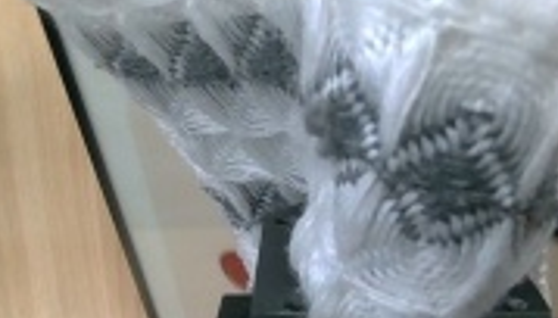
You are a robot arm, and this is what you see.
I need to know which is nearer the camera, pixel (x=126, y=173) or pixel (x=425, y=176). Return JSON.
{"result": "pixel (x=425, y=176)"}
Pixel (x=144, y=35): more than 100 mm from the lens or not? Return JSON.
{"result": false}
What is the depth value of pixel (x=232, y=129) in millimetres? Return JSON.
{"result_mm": 84}
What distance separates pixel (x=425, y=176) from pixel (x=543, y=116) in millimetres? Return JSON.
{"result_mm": 12}
